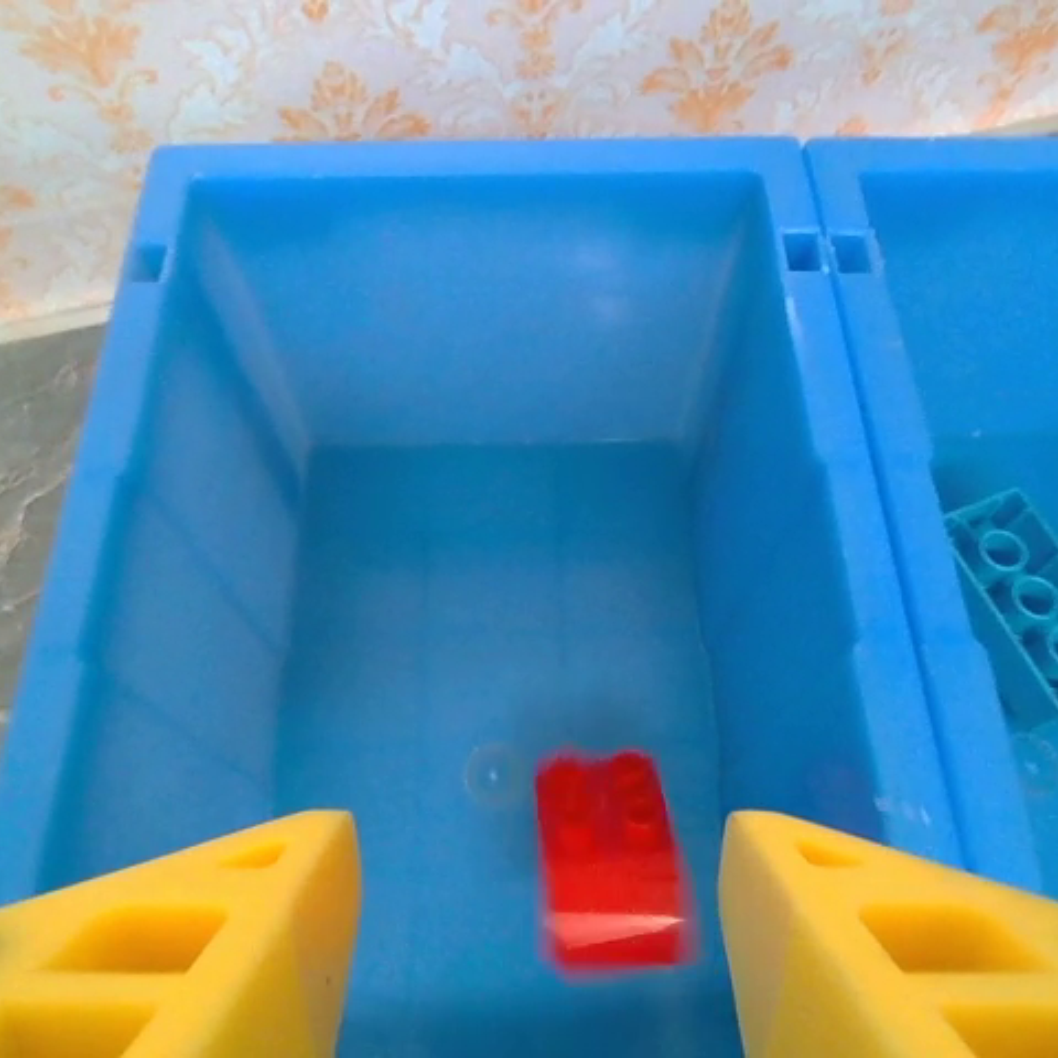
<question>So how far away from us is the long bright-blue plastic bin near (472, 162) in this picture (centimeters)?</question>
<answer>about 19.7 cm</answer>
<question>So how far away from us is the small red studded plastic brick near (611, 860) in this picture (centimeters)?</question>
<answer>about 20.8 cm</answer>
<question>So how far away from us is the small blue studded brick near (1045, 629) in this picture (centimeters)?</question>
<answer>about 24.3 cm</answer>
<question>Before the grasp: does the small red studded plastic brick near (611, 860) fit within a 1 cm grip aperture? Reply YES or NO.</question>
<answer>NO</answer>
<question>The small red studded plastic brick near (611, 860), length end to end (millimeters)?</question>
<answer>about 53 mm</answer>
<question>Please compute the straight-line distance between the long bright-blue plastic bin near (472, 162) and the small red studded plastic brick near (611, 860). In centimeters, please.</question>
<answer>about 16.7 cm</answer>
